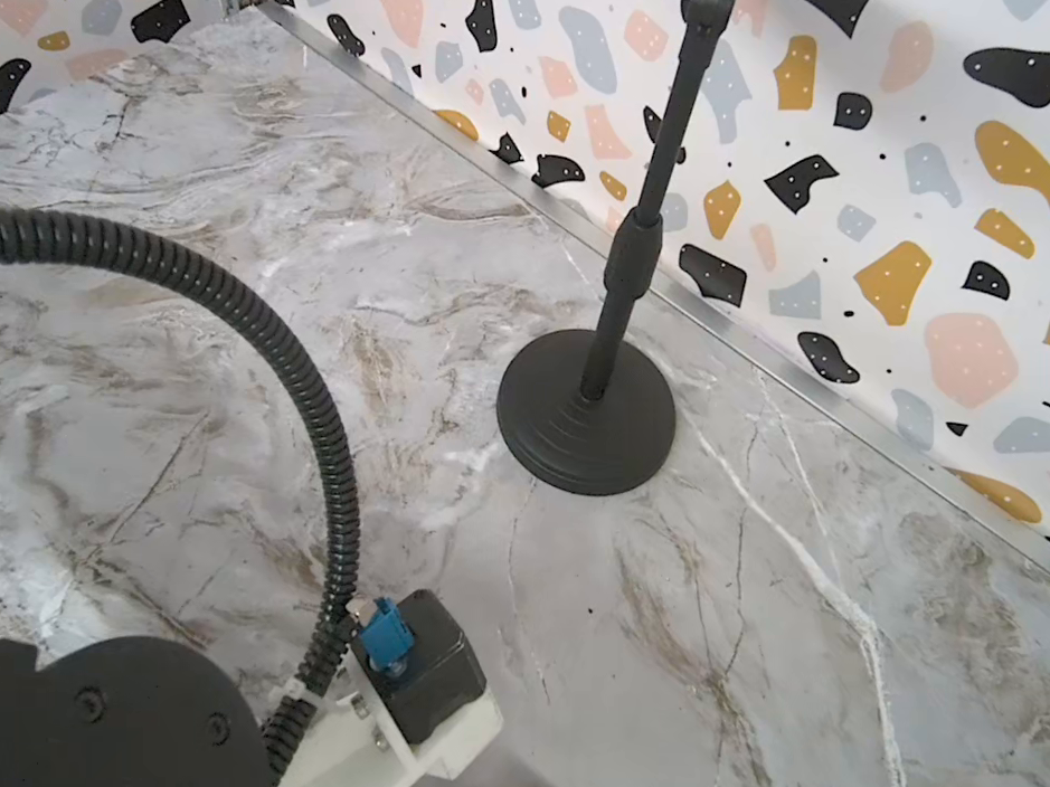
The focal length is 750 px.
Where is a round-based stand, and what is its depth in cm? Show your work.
Pixel: (594, 449)
Edges: (501, 383), (671, 443)
Span in the image = sqrt((671 - 501)^2 + (443 - 383)^2) = 180 px
Real span ≈ 11.2 cm
Distance from the camera = focal length * real span / span in the image = 750 * 11.2 / 180 = 46.7 cm
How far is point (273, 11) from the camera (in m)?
0.725
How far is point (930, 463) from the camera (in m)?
0.515
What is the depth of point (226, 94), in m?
0.627
